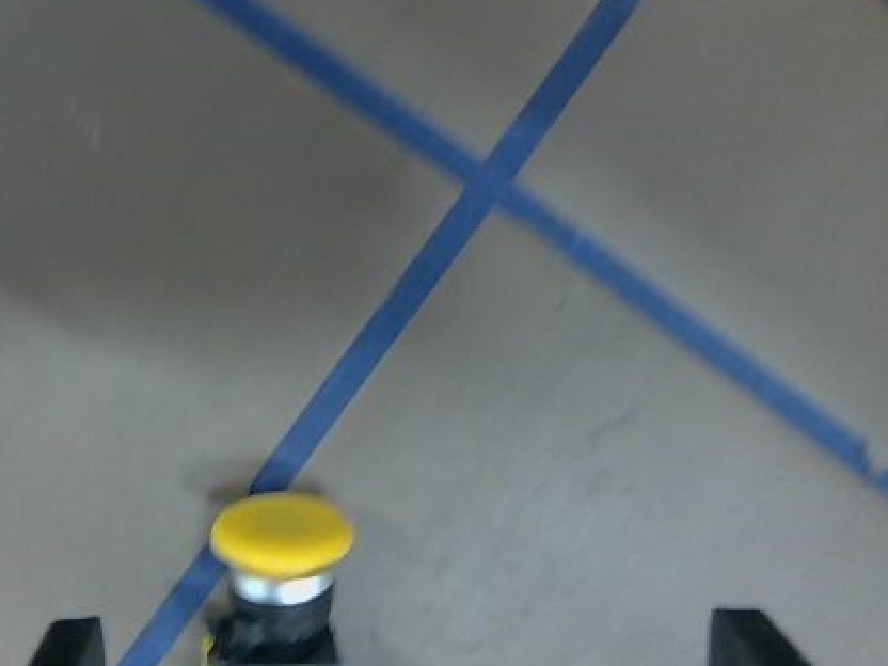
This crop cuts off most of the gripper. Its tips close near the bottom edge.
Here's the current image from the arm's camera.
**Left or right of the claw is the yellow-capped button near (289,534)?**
left

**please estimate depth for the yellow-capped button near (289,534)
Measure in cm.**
~27.1 cm

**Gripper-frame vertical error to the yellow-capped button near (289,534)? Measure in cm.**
down: 2.4 cm

